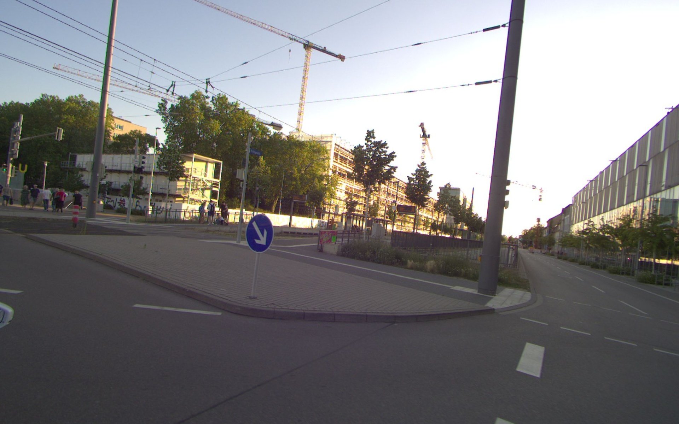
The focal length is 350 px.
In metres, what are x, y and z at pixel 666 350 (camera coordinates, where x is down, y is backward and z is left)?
(2.22, -6.22, -5.80)

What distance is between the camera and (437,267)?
46.0 ft

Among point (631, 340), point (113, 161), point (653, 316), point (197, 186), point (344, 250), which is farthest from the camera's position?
point (113, 161)

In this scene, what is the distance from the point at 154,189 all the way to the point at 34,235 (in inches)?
1763

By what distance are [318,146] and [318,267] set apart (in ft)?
203

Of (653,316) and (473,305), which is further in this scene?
(653,316)

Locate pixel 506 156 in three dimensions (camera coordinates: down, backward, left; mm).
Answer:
(-1724, -9612, -4552)

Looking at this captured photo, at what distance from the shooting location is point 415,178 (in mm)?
26629

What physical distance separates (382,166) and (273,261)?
10088mm

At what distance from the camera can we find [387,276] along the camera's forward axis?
35.4ft

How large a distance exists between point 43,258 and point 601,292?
66.0ft

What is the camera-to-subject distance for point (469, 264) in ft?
45.9

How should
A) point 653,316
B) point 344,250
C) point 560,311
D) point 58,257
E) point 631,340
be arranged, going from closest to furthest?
point 631,340 → point 58,257 → point 560,311 → point 653,316 → point 344,250

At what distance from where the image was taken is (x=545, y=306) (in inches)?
358

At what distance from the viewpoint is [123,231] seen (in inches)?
593

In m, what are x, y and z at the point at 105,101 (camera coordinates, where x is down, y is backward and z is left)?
(-6.92, -20.84, 14.04)

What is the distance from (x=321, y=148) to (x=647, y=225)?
55.0 m

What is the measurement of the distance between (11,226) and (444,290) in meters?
14.5

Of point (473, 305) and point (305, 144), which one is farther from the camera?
point (305, 144)

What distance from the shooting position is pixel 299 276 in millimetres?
7936

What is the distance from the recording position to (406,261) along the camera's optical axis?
15.3 metres

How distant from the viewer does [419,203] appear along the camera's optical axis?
86.5 ft

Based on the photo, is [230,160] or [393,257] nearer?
[393,257]
